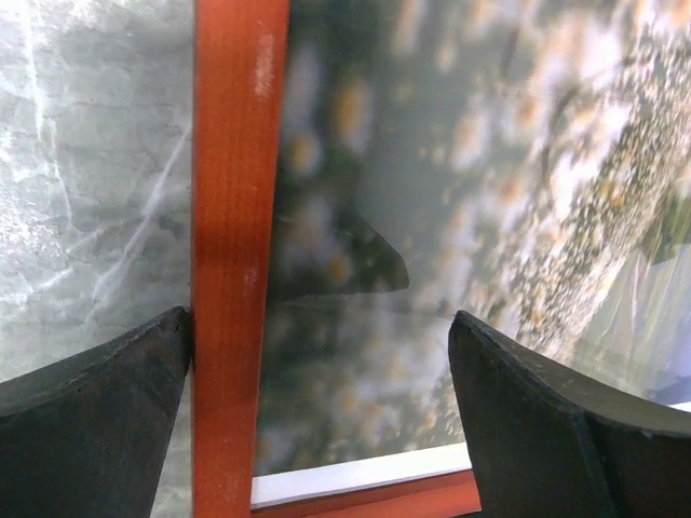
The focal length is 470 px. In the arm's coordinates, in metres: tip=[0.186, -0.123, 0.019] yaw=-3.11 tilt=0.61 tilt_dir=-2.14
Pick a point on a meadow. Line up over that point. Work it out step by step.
Meadow: at (488, 162)
Going straight down, the gripper lands at: (311, 303)
Offset right in the image ≈ 0.062 m
Offset up in the image ≈ 0.044 m
Image right, in the arm's axes = (cos(yaw), sin(yaw)) = (cos(-3.11), sin(-3.11)) = (-1.000, -0.032)
Image up, in the arm's axes = (-sin(yaw), cos(yaw)) = (0.032, -1.000)
Move = offset right · image right + offset up · image up = 0.062 · (-1.000, -0.032) + 0.044 · (0.032, -1.000) = (-0.061, -0.046) m
New position = tip + move = (0.186, -0.123) + (-0.061, -0.046) = (0.125, -0.169) m
Length of the move = √((-0.061)² + (-0.046)²) = 0.076 m
Lined up to begin with (within 0.02 m)? 0.076 ≥ 0.02, so no
